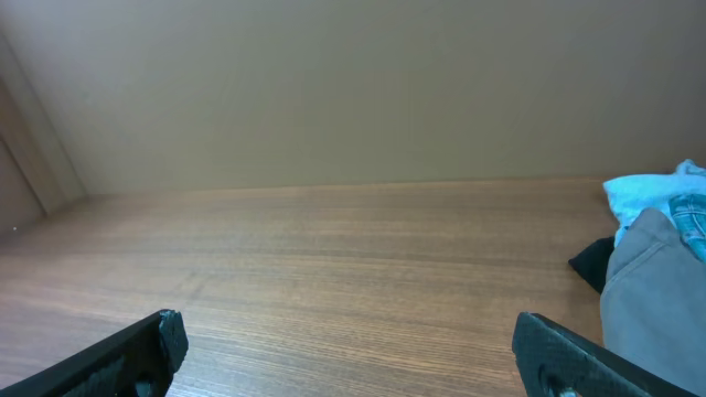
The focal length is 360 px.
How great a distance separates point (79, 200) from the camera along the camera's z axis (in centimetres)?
92.3

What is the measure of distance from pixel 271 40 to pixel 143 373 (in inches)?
23.81

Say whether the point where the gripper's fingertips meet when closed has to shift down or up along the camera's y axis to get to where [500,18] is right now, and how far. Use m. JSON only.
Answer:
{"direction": "up", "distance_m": 0.277}

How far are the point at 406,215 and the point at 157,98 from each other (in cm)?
57.1

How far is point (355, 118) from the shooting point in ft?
2.019

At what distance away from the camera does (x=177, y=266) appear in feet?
1.711

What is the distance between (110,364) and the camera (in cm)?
6.7

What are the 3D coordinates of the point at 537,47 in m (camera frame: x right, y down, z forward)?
(0.256, -0.203, 0.482)

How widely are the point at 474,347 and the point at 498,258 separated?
0.435ft

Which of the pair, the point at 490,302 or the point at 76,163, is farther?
the point at 76,163

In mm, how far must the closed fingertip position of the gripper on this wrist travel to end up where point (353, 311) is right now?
288

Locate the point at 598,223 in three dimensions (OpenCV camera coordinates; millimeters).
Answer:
(300, 31, 427)

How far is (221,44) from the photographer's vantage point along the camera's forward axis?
2.062ft

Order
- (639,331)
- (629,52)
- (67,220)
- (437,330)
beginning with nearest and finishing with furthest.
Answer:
(639,331) < (437,330) < (629,52) < (67,220)

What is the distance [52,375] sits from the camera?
0.059m

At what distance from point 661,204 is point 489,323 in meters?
0.266

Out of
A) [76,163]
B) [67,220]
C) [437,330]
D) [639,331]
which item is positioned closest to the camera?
[639,331]

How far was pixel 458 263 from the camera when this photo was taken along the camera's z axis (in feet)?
1.344

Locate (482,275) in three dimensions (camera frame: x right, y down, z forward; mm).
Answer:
(143, 84, 385)

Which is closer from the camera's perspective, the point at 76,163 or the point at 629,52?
the point at 629,52

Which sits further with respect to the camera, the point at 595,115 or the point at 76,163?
the point at 76,163

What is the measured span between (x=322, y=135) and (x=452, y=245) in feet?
1.058

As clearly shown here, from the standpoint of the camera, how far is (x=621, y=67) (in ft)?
1.517

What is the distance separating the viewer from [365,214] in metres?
0.559

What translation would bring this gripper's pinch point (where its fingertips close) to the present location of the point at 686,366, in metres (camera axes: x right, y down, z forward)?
(0.208, 0.069, 0.124)

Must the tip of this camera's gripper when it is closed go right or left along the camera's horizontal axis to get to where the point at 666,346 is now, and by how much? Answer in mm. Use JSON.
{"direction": "right", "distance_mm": 207}

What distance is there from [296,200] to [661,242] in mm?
510
